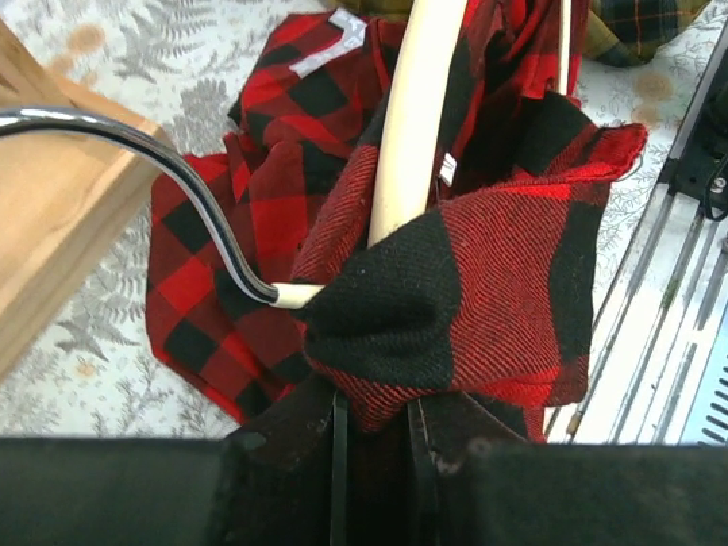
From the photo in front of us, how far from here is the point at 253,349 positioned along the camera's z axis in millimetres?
384

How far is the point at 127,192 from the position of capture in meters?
0.463

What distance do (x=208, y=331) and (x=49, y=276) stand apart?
14.1 cm

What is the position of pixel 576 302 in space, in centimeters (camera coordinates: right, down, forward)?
(4.8, 0.7, 11.7)

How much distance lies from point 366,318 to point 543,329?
1.60 inches

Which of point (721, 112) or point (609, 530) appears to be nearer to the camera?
point (609, 530)

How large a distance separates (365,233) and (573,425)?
35.1 centimetres

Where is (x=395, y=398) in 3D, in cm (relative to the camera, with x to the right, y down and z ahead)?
(0.5, 2.1, 8.7)

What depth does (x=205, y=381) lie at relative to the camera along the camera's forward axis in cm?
40.3

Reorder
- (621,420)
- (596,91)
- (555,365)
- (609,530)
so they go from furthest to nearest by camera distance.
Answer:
(596,91) → (621,420) → (555,365) → (609,530)

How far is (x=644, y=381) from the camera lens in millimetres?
403

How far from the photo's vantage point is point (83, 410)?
423 mm

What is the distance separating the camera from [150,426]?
1.361ft

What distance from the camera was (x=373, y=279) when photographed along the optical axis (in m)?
0.089

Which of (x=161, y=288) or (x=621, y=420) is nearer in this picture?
(x=621, y=420)

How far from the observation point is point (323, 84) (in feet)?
1.426

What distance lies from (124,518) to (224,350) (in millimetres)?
379

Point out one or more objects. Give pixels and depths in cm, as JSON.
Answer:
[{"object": "cloth", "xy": [469, 292], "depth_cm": 9.2}]
